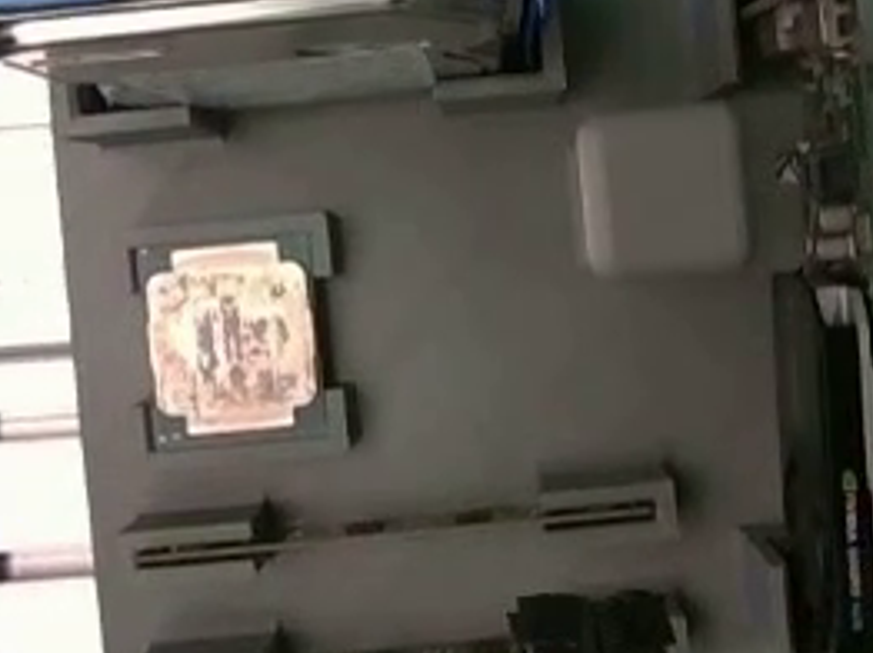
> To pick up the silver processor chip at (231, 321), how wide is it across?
Just about 0.043 m.
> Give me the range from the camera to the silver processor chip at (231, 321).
The depth is 0.346 m.
